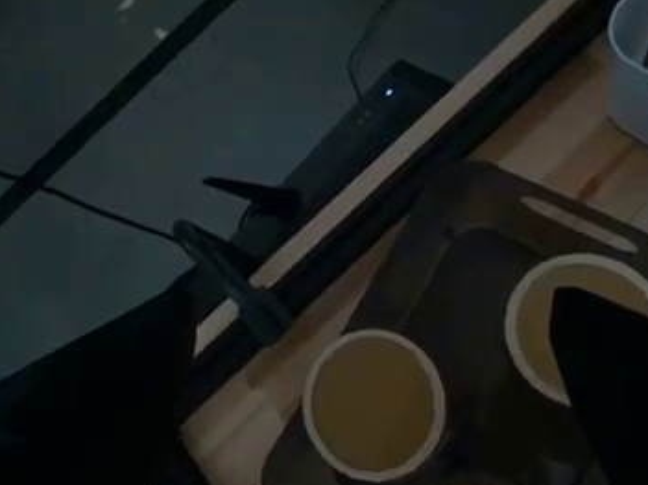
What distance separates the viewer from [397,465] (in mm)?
232

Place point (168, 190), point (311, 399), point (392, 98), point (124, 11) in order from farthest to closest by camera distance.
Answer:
1. point (124, 11)
2. point (168, 190)
3. point (392, 98)
4. point (311, 399)

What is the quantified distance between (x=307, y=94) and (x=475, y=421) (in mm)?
1170

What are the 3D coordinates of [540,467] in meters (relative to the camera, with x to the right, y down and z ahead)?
(0.114, 0.119, 0.319)

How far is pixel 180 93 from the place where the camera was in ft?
4.953

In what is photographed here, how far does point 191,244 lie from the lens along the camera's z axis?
14.49 inches

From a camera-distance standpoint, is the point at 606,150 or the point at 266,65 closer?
the point at 606,150

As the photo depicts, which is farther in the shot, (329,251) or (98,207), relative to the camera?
(98,207)

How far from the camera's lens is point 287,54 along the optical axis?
4.755 feet

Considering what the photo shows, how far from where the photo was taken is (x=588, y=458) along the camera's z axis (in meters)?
0.314

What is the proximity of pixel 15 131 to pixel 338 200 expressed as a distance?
1.542m

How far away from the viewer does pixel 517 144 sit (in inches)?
14.35

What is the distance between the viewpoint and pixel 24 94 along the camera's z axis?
5.432ft

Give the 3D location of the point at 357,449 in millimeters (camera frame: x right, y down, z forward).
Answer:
(13, 81, 239)

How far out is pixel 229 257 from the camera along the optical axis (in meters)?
0.374

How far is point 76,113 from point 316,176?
1.057 metres

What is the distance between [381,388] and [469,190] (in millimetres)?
144

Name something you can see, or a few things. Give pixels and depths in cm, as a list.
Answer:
- tan-lidded jars (373, 404): 24.2 cm
